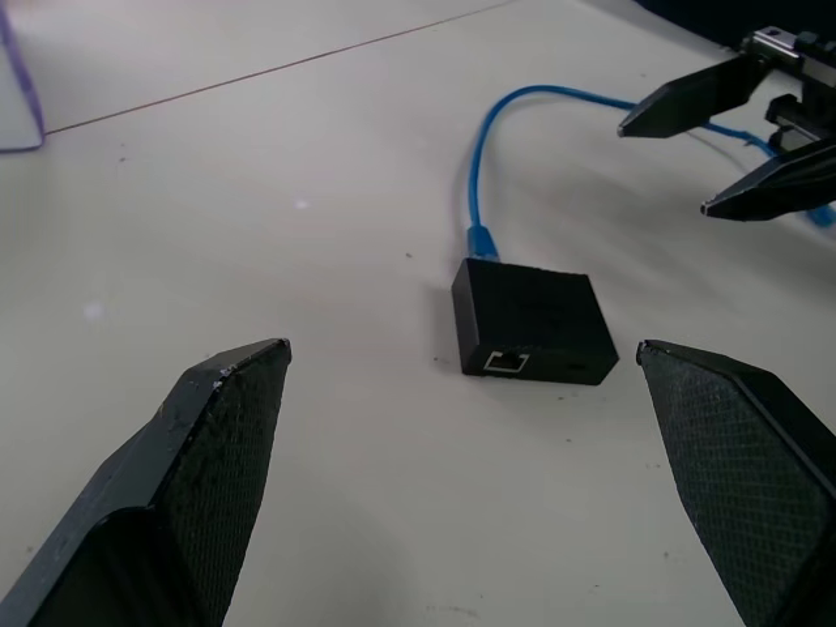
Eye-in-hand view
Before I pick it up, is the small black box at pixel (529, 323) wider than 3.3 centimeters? yes
